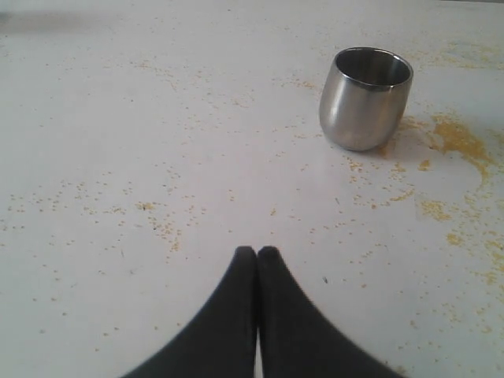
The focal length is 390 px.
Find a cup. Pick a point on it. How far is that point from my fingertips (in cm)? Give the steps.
Where the fingertips would meet: at (256, 274), depth ≈ 12.0 cm
Cup: at (382, 74), depth ≈ 35.1 cm
Ahead = object depth - fingertip depth = 35.1 - 12.0 = 23.1 cm
Right of the fingertips ≈ 11.7 cm
Down from the fingertips ≈ -11.9 cm
Total distance = √(ahead² + right² + down²) = √(23.1² + 11.7² + (-11.9)²) = 28.5 cm
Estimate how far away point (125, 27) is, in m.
0.519
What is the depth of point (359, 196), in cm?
31.8
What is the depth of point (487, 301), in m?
0.254
